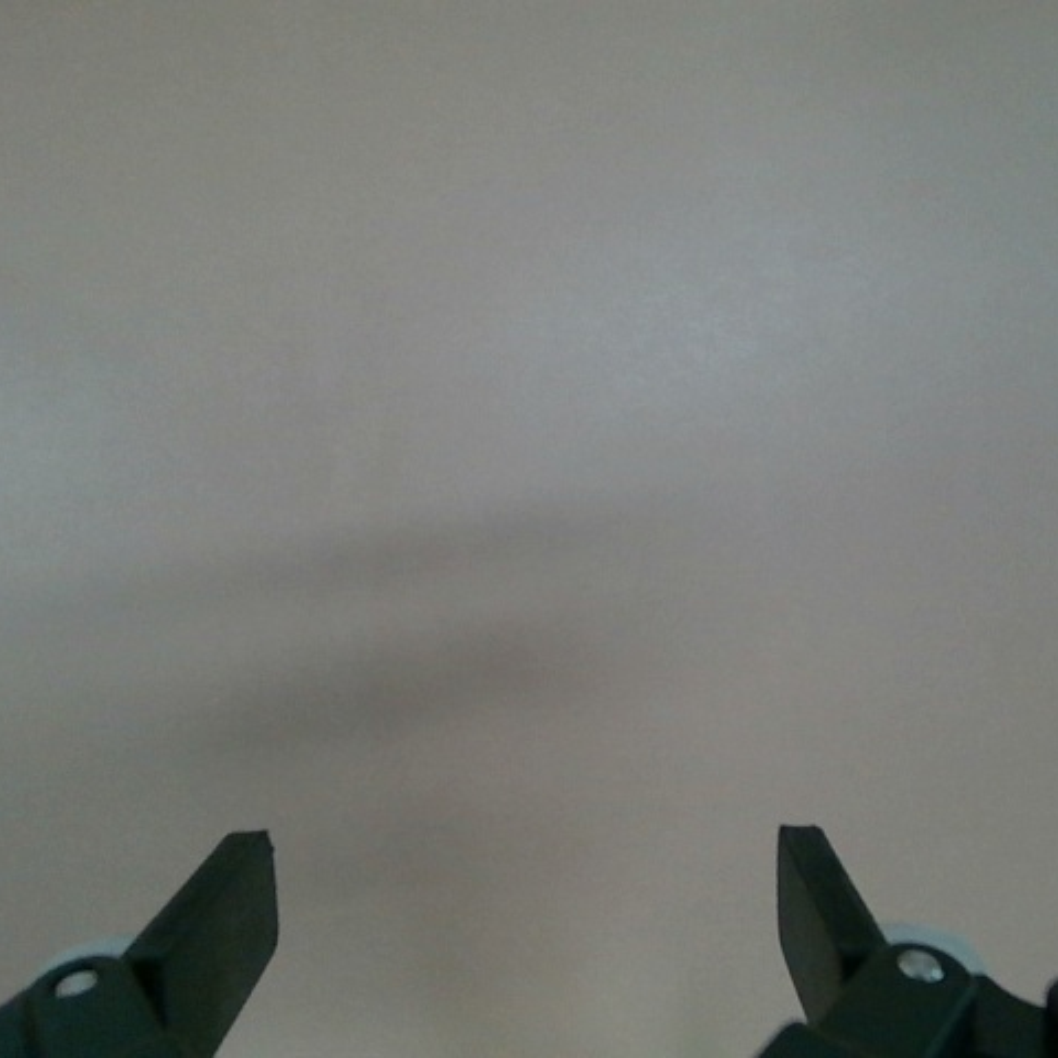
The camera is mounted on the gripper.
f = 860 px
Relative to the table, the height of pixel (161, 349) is 0.0cm.
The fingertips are 44.2cm off the table.
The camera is 59.5cm above the table.
